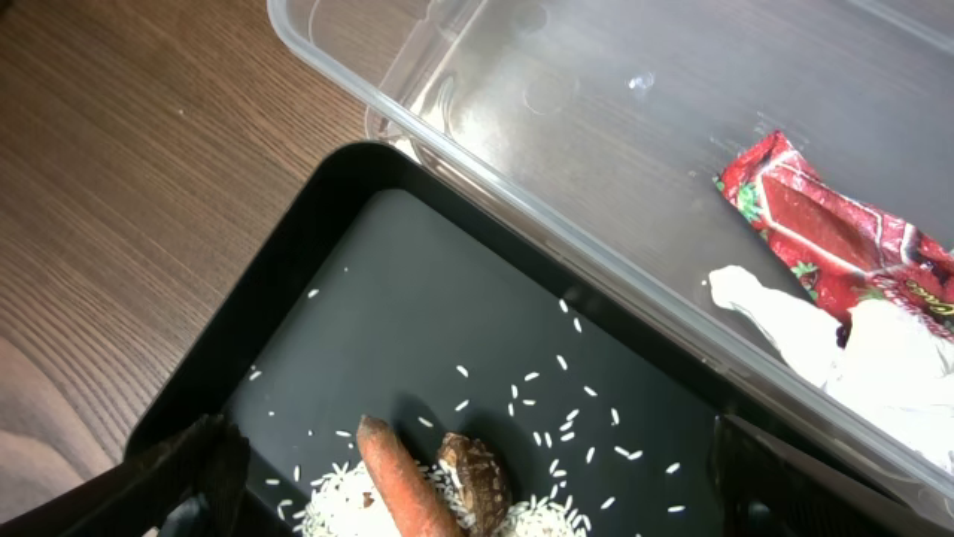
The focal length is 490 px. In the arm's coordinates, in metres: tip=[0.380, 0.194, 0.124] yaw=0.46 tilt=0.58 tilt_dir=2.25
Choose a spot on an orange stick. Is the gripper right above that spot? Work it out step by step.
Orange stick: pixel (410, 485)
Going straight down, the gripper lands at: (515, 374)
Gap right in the picture: about -0.042 m
Gap up in the picture: about -0.045 m
Picture right, in the arm's axes = (cos(yaw), sin(yaw)) = (cos(0.46), sin(0.46)) = (0.896, 0.444)
Picture up, in the arm's axes = (-sin(yaw), cos(yaw)) = (-0.444, 0.896)
Move = gap right * picture right + gap up * picture up = -0.042 * (0.896, 0.444) + (-0.045) * (-0.444, 0.896) = (-0.018, -0.059) m
New position = tip + move = (0.380, 0.194) + (-0.018, -0.059) = (0.362, 0.135) m
Length of the move = sqrt((-0.018)^2 + (-0.059)^2) = 0.062 m
Lined up (within 0.02 m)? 0.062 >= 0.02, so no
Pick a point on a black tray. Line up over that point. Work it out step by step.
Black tray: pixel (374, 300)
Going straight down, the gripper lands at: (515, 374)
Gap right in the picture: about -0.068 m
Gap up in the picture: about 0.034 m
Picture right, in the arm's axes = (cos(yaw), sin(yaw)) = (cos(0.46), sin(0.46)) = (0.896, 0.444)
Picture up, in the arm's axes = (-sin(yaw), cos(yaw)) = (-0.444, 0.896)
Move = gap right * picture right + gap up * picture up = -0.068 * (0.896, 0.444) + 0.034 * (-0.444, 0.896) = (-0.076, 0.000) m
New position = tip + move = (0.380, 0.194) + (-0.076, 0.000) = (0.304, 0.194) m
Length of the move = sqrt((-0.076)^2 + 0.000^2) = 0.076 m
Already lined up (within 0.02 m)? 0.076 >= 0.02, so no
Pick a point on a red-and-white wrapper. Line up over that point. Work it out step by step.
Red-and-white wrapper: pixel (835, 230)
Going straight down, the gripper lands at: (515, 374)
Gap right in the picture: about 0.129 m
Gap up in the picture: about 0.061 m
Picture right, in the arm's axes = (cos(yaw), sin(yaw)) = (cos(0.46), sin(0.46)) = (0.896, 0.444)
Picture up, in the arm's axes = (-sin(yaw), cos(yaw)) = (-0.444, 0.896)
Move = gap right * picture right + gap up * picture up = 0.129 * (0.896, 0.444) + 0.061 * (-0.444, 0.896) = (0.089, 0.112) m
New position = tip + move = (0.380, 0.194) + (0.089, 0.112) = (0.469, 0.306) m
Length of the move = sqrt(0.089^2 + 0.112^2) = 0.143 m
Already lined up (within 0.02 m)? 0.143 >= 0.02, so no
